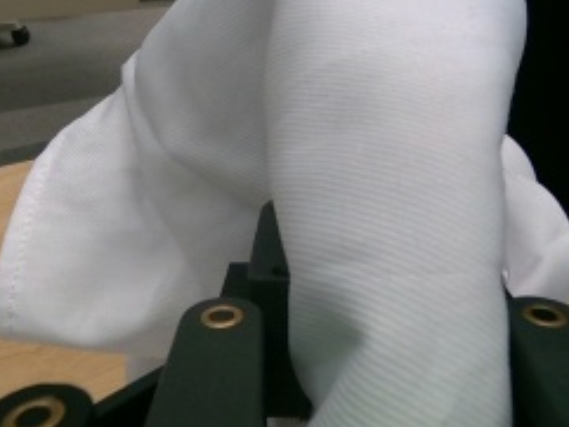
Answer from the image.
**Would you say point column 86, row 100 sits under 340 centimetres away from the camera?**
Yes

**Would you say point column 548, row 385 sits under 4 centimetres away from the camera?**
No

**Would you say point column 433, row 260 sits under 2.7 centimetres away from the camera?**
No

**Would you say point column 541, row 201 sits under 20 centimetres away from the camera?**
Yes

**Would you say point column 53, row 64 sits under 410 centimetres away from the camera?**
Yes

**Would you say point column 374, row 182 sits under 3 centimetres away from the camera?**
No

